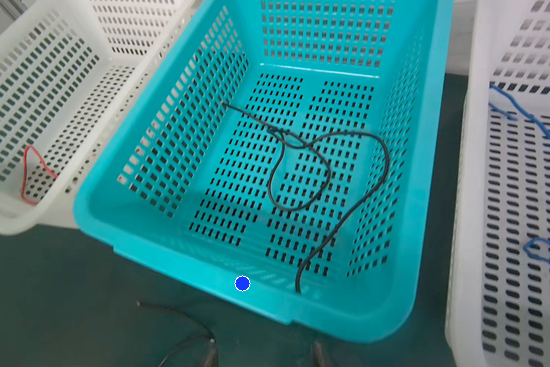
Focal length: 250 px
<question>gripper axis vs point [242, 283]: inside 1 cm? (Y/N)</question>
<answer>N</answer>
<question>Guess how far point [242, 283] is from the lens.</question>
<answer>Around 15.9 cm.</answer>
